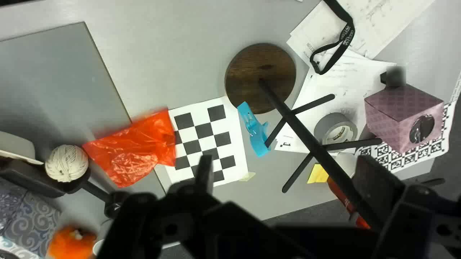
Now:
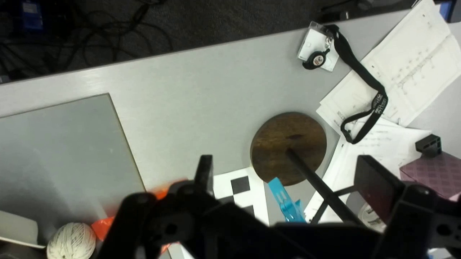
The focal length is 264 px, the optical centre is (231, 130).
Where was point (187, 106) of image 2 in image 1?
[162, 36]
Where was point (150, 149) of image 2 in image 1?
[129, 78]
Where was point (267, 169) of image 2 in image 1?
[240, 98]
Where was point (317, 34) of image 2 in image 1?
out of view
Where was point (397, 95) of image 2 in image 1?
[365, 27]
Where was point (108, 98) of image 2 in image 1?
[84, 26]
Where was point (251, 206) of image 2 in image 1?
[227, 133]
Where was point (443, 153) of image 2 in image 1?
[405, 84]
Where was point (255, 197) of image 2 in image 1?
[230, 124]
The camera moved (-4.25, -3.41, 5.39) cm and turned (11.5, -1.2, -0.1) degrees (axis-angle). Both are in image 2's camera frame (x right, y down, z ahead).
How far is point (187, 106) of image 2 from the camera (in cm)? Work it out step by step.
Match in image 1: (162, 36)
Lens distortion: small
Corrected for the turn = (162, 36) rotated by (-11.5, 1.2, 0.1) degrees = (171, 93)
Shift in x = 171 - 187 = -16 px
Pixels from centre = 171 - 231 = -60 px
Depth = (focal length * move right - pixels from centre * move ahead) / shift = (264 * (-4.25) - (-60) * 5.39) / (-16) = (-1122 - (-323.4)) / (-16) = -798.6 / (-16) = 49.9 cm
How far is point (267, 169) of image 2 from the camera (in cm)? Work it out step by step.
Match in image 1: (240, 98)
Lens distortion: small
Corrected for the turn = (240, 98) rotated by (-11.5, 1.2, 0.1) degrees = (246, 151)
Shift in x = 246 - 267 = -21 px
Pixels from centre = 246 - 231 = 15 px
Depth = (focal length * move right - pixels from centre * move ahead) / shift = (264 * (-4.25) - 15 * 5.39) / (-21) = (-1122 - 80.85) / (-21) = -1202.85 / (-21) = 57.3 cm
